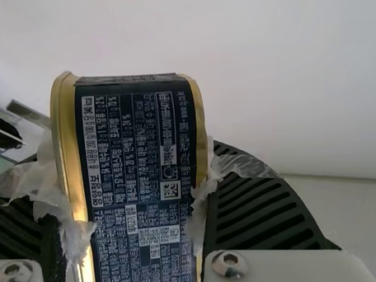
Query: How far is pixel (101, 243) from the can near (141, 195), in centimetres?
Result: 2.1 cm
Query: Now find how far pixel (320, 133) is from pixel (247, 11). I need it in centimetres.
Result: 47.9 cm
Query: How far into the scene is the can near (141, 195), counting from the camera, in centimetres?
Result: 10.4 cm
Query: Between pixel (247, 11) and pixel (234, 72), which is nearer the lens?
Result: Pixel (247, 11)
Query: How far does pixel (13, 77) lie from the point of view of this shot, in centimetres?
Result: 134.8 cm
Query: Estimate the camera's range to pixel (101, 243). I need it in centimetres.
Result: 10.6 cm
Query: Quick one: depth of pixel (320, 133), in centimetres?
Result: 101.9 cm
